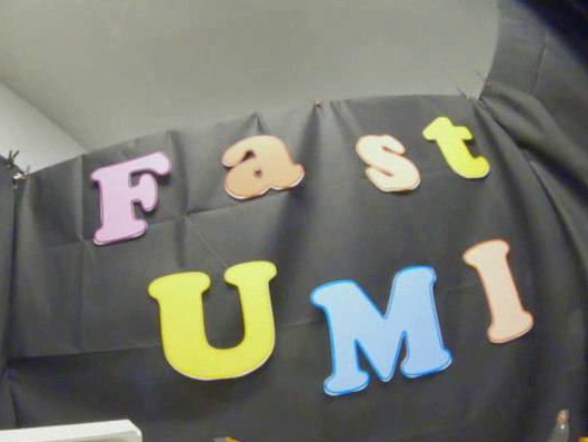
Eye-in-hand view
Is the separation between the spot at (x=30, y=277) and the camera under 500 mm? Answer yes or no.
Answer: No
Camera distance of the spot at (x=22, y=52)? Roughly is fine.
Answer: 2085 mm
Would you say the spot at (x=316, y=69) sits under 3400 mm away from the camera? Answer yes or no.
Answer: Yes
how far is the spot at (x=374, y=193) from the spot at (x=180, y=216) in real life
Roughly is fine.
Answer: 615 mm
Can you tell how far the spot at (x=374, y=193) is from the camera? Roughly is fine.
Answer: 1103 mm
